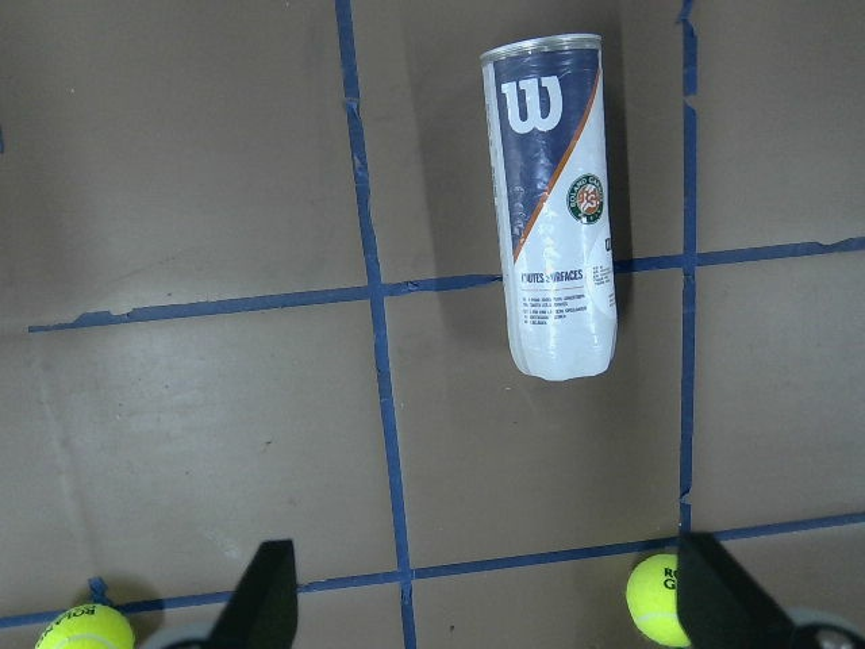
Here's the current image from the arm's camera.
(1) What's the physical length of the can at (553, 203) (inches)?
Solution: 8.3in
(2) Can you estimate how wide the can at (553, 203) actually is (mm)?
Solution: 70mm
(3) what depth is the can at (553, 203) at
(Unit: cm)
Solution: 38.5cm
